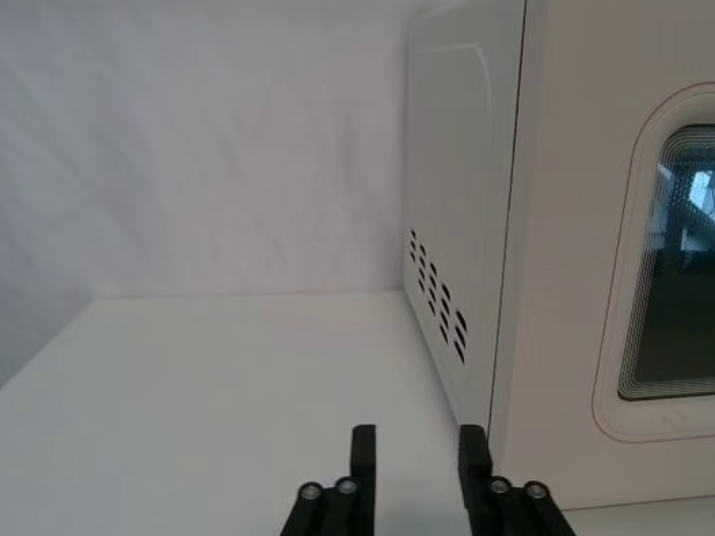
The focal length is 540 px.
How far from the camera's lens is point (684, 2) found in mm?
172

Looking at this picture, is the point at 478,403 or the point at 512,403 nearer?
the point at 512,403

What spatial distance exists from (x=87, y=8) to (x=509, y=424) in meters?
0.453

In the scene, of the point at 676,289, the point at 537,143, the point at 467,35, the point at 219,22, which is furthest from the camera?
the point at 219,22

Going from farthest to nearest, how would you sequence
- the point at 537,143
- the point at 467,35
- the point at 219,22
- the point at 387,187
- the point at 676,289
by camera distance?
the point at 387,187 > the point at 219,22 > the point at 467,35 > the point at 676,289 > the point at 537,143

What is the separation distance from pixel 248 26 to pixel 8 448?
35.6 cm

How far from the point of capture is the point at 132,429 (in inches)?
14.18

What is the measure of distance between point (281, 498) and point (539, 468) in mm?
144

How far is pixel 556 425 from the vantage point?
0.241 meters

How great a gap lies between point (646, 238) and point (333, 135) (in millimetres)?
335

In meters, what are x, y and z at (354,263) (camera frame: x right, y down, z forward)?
(-0.002, -0.004, 0.545)

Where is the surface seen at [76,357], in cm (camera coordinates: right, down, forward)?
(-22.4, 7.1, 44.1)

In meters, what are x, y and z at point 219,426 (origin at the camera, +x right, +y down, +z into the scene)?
(-0.091, 0.105, 0.362)

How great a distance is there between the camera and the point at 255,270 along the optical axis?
542 mm

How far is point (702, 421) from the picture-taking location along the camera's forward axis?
0.249 m

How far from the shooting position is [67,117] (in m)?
0.478

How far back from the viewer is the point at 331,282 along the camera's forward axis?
1.808 feet

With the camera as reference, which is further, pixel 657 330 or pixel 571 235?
pixel 657 330

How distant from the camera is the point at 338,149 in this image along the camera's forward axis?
1.639ft

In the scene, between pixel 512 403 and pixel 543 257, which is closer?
pixel 543 257

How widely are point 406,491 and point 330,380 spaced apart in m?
0.120

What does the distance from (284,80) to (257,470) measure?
32.1 centimetres

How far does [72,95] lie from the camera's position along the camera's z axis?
1.546 ft
